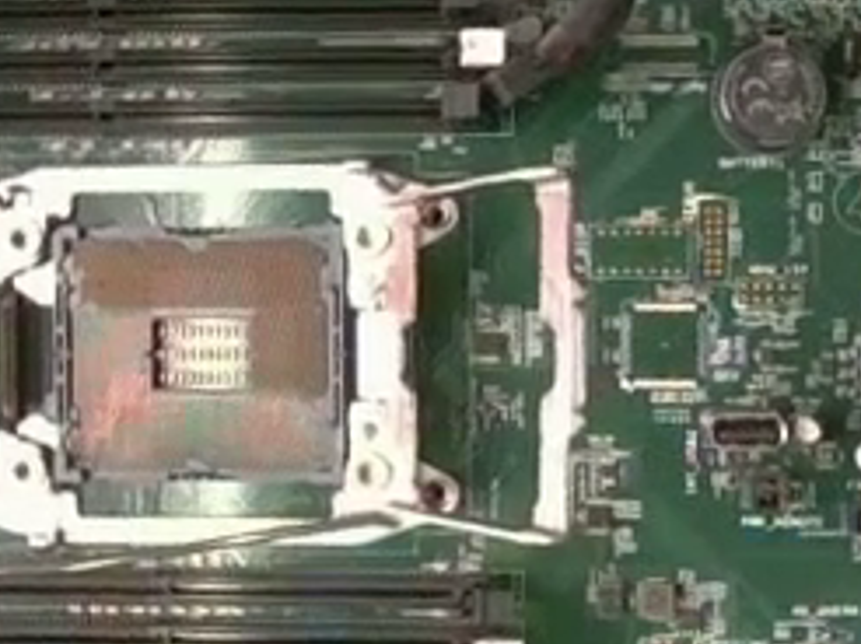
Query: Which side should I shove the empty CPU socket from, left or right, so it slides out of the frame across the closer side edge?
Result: Right
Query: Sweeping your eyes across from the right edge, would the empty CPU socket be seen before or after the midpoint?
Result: After
